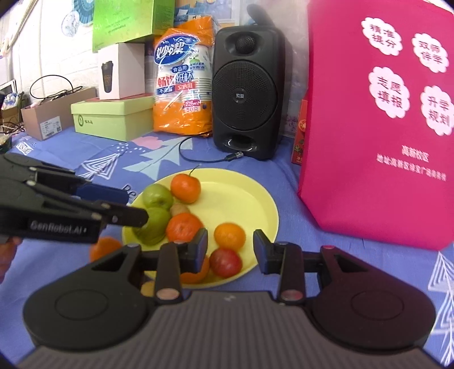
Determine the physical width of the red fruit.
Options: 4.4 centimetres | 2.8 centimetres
2.8 centimetres
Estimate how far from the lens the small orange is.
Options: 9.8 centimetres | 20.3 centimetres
20.3 centimetres
